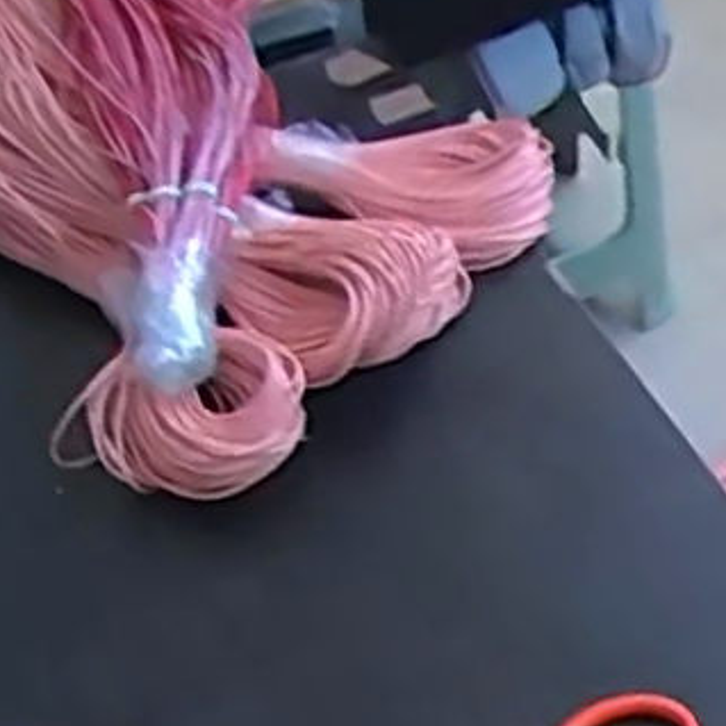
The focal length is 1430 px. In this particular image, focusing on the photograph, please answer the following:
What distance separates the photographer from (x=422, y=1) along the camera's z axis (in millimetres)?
1195

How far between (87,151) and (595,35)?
2.180 ft

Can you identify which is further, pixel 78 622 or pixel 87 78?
pixel 87 78

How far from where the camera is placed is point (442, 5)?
1212 mm

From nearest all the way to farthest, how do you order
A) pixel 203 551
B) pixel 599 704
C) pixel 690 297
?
pixel 599 704
pixel 203 551
pixel 690 297

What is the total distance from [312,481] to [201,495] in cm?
5.7

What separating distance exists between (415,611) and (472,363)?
0.177 m

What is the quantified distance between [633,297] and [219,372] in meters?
0.972

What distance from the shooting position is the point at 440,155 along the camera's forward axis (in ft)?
2.840

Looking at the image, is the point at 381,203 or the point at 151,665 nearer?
the point at 151,665

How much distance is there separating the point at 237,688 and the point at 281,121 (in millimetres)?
394

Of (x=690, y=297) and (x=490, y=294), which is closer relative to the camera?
(x=490, y=294)

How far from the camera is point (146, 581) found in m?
0.691

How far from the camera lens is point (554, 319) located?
81.7cm

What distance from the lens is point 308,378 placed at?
74.5cm

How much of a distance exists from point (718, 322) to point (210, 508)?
1128 millimetres

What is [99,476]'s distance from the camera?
74.1 cm

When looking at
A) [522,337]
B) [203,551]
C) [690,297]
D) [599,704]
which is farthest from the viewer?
[690,297]

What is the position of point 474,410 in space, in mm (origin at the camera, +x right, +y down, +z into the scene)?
(60, 25, 768)

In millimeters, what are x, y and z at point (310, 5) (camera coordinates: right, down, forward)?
(-37, -254, 1005)

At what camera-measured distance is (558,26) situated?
1311mm

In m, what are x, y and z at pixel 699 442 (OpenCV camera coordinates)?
(0.413, 0.097, 1.773)

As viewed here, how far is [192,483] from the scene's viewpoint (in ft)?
2.381
